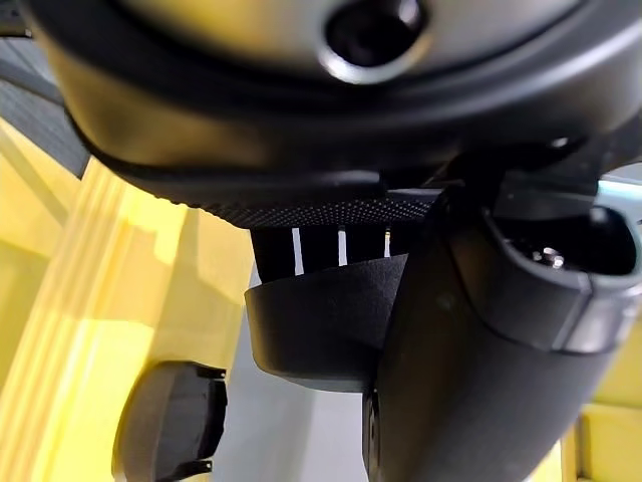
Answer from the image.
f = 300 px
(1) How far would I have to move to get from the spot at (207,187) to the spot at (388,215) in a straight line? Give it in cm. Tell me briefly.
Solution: Somewhere around 6 centimetres.
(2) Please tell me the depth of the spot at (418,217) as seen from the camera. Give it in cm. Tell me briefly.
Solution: Close to 10 centimetres.
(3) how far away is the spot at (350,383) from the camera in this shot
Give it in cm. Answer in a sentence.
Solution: The camera is 12 centimetres from the spot at (350,383).
